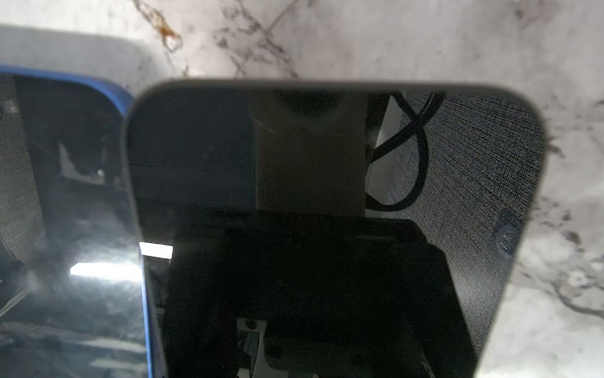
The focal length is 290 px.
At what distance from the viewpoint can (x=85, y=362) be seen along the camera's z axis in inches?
3.34

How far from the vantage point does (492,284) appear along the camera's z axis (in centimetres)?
8.8

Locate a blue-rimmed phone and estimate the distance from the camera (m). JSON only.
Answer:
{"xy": [19, 228], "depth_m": 0.073}

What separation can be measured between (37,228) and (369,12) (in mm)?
97

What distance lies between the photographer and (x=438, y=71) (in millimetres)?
73

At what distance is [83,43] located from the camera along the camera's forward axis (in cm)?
7.0

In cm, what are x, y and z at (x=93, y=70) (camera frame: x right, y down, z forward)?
(-5.1, -2.7, 7.2)

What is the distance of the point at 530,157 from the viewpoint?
0.257ft

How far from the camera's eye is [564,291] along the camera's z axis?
0.291ft

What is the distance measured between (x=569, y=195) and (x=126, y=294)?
12.6 centimetres

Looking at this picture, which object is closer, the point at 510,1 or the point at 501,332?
the point at 510,1

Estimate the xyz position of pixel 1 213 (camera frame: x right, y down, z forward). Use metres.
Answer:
(-0.076, 0.006, 0.071)

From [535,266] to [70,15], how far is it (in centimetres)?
13.6

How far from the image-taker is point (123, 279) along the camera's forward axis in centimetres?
8.2

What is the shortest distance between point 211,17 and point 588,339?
14.0 cm

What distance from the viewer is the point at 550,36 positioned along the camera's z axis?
7.2cm

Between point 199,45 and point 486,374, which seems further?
point 486,374
